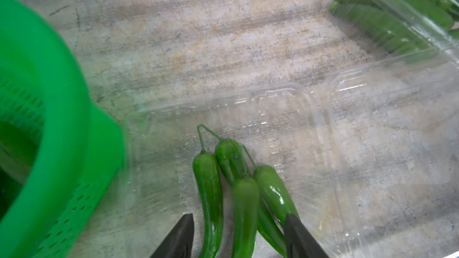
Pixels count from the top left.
### The green basket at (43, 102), left or right of the fingertips, and how much?
The lateral move that lines the hand up with the green basket is 8.1 cm left.

### How far in front of the end effector tip, along its axis, is the green basket?
For the fingertips to be even with the green basket, the arm must advance 0.6 cm.

### Please tell me how far I should go up or down in the end effector's frame to center on the green basket.
In the wrist camera image, the vertical offset of the green basket from the gripper's pointing line is 6.5 cm up.

